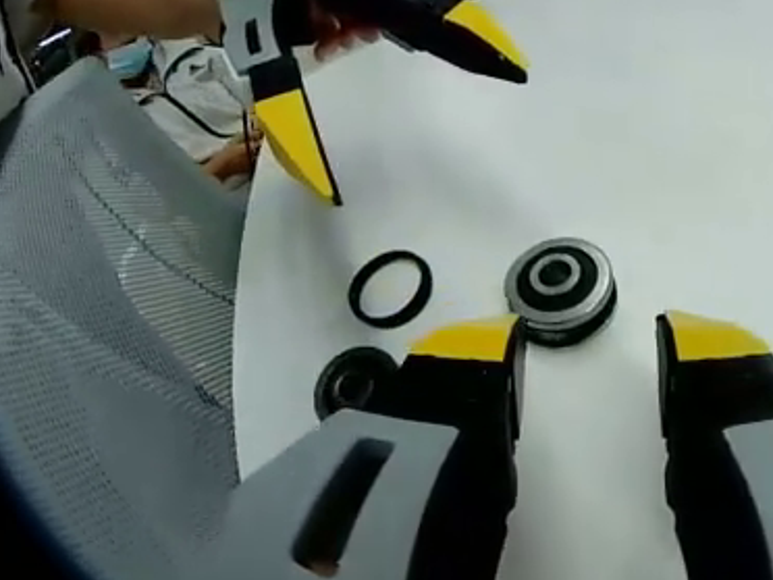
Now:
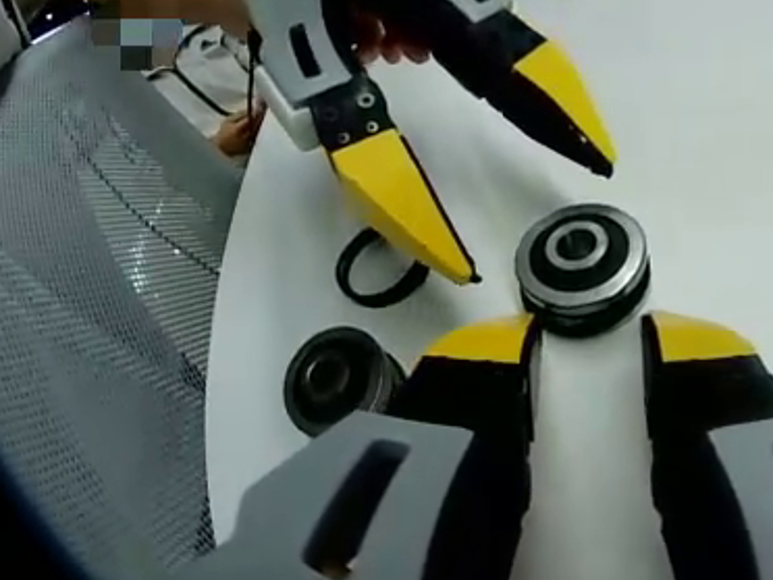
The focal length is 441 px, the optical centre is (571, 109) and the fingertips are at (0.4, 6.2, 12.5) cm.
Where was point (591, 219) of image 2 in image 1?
[567, 252]
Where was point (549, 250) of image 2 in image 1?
[533, 277]
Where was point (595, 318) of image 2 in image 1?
[571, 333]
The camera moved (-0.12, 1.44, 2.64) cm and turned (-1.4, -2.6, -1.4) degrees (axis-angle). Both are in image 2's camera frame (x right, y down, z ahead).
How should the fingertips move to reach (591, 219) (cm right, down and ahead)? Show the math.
In image 1: (567, 252)
Lens distortion: too large to triangulate
Depth ≈ 14.0 cm
Right of the camera = (x - centre x) · depth / focal length = (591 - 571) · 14.0 / 441 = 0.6 cm
Down from the camera = (y - centre y) · depth / focal length = (219 - 109) · 14.0 / 441 = 3.5 cm
From the fingertips = (right, down, depth) - fingertips = (0.6, 3.5, 14.0) - (0.4, 6.2, 12.5) = (0.2, -2.7, 1.5) cm
Between the fingers? no
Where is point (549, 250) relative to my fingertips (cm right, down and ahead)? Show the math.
In image 1: (533, 277)
Lens distortion: too large to triangulate
Depth ≈ 13.2 cm
Right of the camera ≈ -0.7 cm
Down from the camera ≈ 4.4 cm
From the fingertips = (right, down, depth) - fingertips = (-0.7, 4.4, 13.2) - (0.4, 6.2, 12.5) = (-1.1, -1.8, 0.7) cm
Between the fingers? maybe
